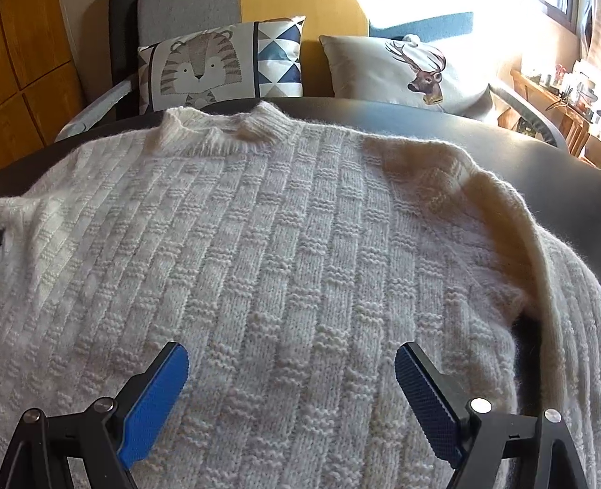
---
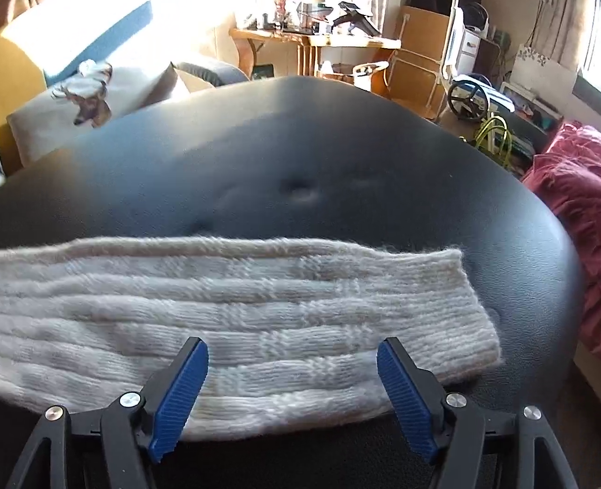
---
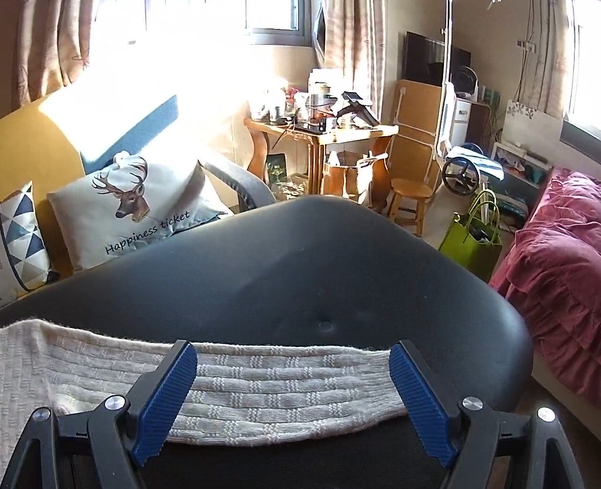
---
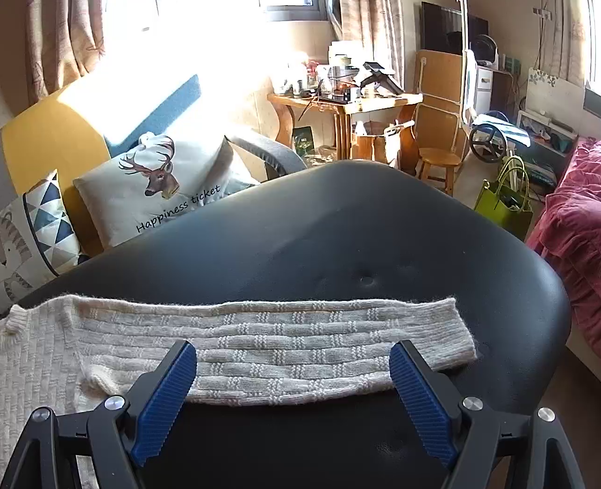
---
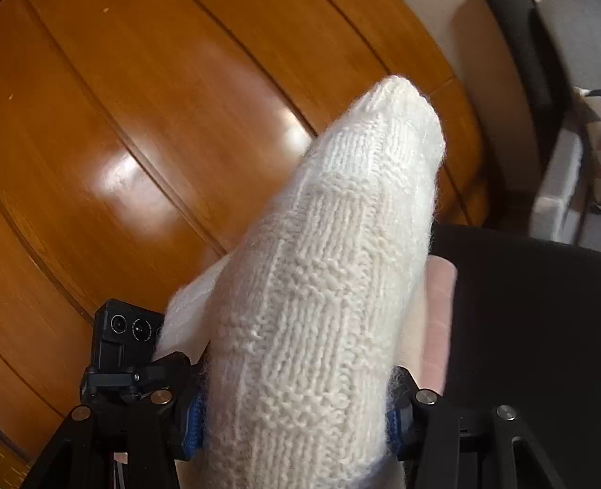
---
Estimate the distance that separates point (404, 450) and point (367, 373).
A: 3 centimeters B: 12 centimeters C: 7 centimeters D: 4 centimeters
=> A
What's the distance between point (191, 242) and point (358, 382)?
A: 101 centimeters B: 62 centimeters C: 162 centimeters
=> B
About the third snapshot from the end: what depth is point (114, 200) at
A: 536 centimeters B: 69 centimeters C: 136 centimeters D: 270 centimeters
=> B
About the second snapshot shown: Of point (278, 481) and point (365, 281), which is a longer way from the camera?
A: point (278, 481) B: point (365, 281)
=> B
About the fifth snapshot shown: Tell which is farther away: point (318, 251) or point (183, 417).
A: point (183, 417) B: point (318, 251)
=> B
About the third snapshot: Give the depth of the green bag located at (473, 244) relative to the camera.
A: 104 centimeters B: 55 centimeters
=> A
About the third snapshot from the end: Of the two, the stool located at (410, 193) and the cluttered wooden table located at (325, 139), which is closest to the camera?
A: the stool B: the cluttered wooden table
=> B
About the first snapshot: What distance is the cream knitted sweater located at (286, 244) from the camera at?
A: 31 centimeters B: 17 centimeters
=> B
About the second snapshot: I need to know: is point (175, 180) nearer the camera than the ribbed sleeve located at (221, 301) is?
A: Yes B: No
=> B
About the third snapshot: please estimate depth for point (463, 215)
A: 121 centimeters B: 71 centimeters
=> A
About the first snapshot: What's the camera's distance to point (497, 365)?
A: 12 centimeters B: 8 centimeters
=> A
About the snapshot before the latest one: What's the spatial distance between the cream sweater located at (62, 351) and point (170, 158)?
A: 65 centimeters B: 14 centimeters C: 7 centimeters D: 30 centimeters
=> A
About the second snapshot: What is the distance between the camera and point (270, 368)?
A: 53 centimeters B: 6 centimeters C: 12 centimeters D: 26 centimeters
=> C
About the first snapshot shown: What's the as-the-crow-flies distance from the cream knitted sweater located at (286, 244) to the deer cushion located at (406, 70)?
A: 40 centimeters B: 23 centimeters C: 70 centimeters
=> C
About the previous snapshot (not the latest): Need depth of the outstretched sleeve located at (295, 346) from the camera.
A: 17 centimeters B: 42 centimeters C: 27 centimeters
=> C
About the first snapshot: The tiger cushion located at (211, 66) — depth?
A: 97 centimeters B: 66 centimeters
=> B
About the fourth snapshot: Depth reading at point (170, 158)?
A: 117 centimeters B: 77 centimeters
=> B
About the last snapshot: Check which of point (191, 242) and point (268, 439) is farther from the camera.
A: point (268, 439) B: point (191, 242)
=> B
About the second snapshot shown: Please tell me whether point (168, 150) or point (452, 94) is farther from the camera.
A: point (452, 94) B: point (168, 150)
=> A
